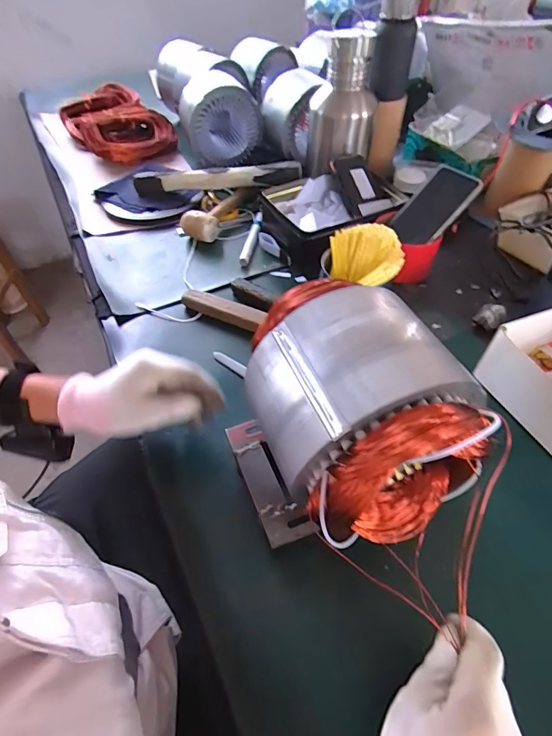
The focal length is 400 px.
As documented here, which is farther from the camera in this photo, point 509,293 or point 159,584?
point 509,293

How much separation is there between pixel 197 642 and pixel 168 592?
0.063 meters

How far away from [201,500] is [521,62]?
918 millimetres

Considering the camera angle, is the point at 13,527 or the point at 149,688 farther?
the point at 149,688

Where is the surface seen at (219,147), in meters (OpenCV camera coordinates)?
(-0.122, -0.469, 0.864)

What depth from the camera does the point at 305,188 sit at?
2.306 ft

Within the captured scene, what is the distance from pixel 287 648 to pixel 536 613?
9.77 inches

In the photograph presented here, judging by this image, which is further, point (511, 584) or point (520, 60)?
point (520, 60)

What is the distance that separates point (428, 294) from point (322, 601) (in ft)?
1.505

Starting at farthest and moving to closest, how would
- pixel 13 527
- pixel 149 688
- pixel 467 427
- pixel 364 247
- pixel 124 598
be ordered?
pixel 364 247 > pixel 124 598 > pixel 149 688 > pixel 13 527 > pixel 467 427

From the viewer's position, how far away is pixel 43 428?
39.2 cm

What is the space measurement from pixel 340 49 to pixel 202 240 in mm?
362

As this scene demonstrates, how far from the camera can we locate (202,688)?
39.9 centimetres

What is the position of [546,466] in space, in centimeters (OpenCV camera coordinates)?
(28.7, 10.6, 42.8)

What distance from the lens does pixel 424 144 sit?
80.7cm

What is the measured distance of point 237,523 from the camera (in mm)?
452

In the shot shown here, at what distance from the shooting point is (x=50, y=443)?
39.9 centimetres

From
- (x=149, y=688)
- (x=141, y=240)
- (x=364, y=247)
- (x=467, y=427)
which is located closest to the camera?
(x=467, y=427)

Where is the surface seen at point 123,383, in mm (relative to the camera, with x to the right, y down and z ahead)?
(-142, 15, 360)

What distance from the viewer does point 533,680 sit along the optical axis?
0.339 metres

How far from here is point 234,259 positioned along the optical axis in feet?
2.166

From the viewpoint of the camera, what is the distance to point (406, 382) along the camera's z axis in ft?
0.790

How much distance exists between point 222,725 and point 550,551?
37.3cm
